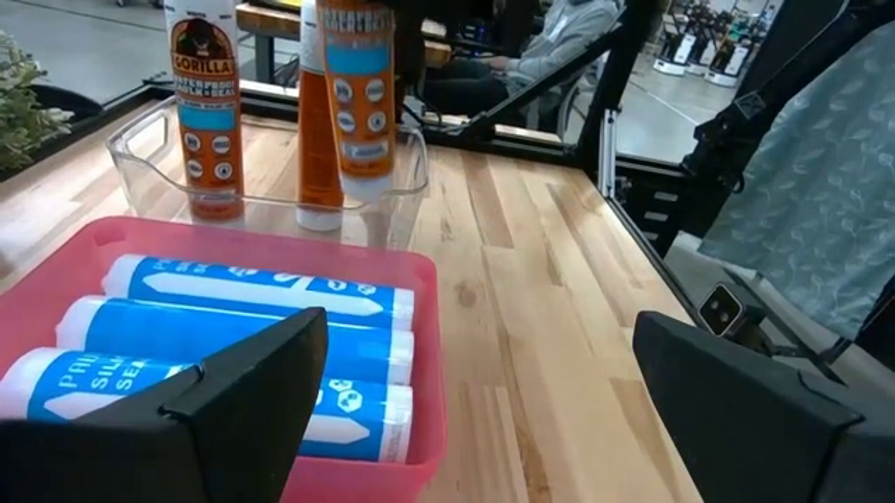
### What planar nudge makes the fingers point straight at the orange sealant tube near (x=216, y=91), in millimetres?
left by 200, then up by 56

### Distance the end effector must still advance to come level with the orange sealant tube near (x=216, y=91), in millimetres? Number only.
288

